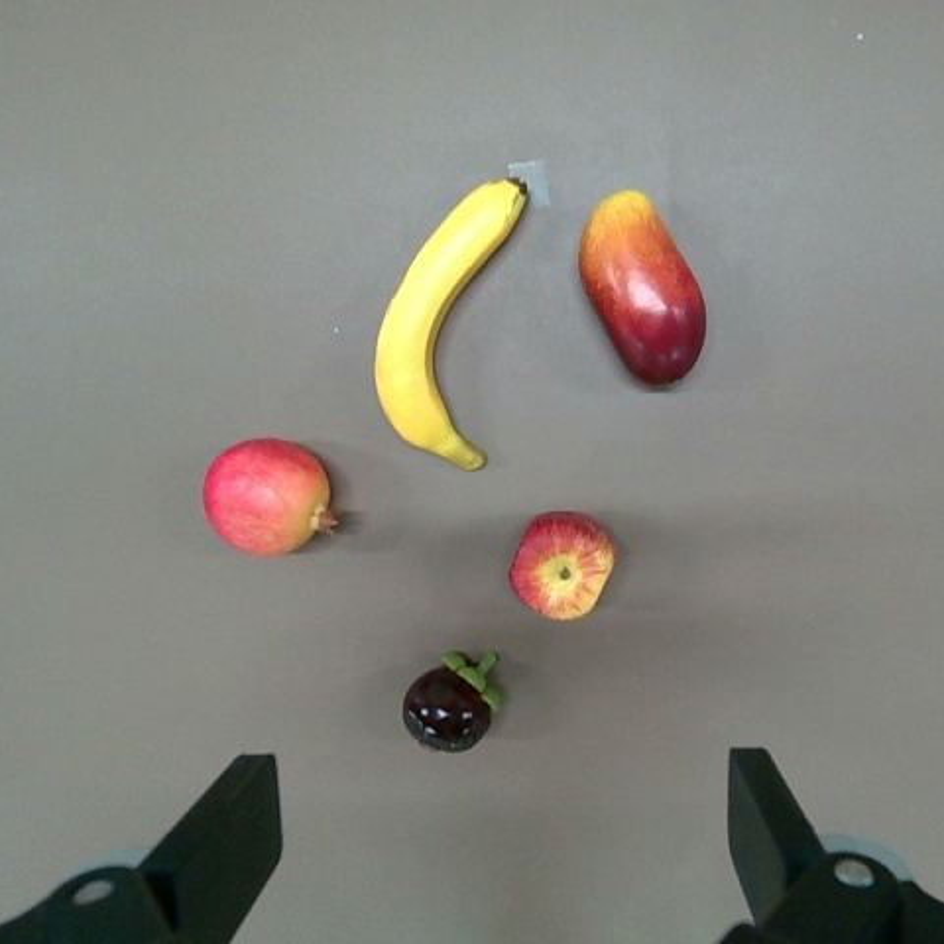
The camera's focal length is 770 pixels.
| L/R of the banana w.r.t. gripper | left |
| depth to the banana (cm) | 47.1 |
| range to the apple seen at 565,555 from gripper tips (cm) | 32.1 |
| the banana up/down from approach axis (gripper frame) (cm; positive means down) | -19.3 |
